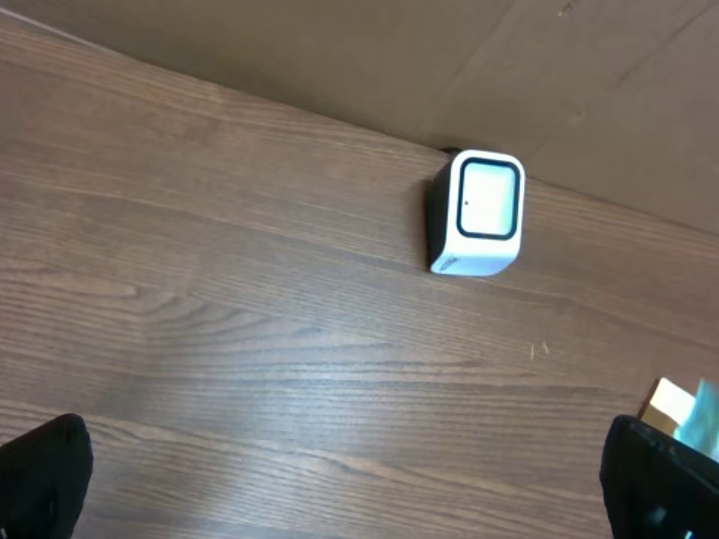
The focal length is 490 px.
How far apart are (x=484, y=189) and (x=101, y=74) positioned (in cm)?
43.7

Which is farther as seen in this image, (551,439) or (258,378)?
(551,439)

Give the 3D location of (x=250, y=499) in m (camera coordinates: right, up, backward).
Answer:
(-0.100, -0.212, -0.442)

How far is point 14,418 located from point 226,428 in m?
0.18

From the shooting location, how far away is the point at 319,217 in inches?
21.56

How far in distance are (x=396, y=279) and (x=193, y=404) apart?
0.823 feet

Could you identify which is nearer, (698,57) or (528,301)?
(698,57)

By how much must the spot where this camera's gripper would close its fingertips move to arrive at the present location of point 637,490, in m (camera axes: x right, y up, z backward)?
(0.049, -0.001, 0.017)

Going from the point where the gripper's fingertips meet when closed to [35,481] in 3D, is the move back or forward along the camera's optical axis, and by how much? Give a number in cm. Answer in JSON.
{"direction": "back", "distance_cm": 1.8}

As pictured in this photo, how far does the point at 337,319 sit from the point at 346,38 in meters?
0.29

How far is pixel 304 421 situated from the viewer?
0.48 m

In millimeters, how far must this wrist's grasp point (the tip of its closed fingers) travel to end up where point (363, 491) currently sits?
421

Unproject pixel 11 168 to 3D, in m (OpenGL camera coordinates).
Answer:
(-0.346, 0.100, -0.465)

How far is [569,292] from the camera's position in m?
0.62

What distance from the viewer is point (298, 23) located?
1.575 ft

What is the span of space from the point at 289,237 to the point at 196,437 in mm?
223

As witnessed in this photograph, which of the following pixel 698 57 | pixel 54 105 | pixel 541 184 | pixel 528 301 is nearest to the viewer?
pixel 698 57

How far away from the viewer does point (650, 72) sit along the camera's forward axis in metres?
0.47

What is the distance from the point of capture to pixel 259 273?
0.51 m

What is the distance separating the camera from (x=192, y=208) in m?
0.51

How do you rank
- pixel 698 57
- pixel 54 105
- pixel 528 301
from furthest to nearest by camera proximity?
pixel 528 301 → pixel 54 105 → pixel 698 57

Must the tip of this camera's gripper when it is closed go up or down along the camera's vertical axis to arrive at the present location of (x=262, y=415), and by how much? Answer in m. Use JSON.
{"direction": "down", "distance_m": 0.108}

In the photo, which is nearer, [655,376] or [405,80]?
[405,80]

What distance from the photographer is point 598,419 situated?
0.58 meters

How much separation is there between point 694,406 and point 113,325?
680mm

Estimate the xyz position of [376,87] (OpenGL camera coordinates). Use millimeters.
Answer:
(19, 203, -542)

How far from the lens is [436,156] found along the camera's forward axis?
2.041 feet
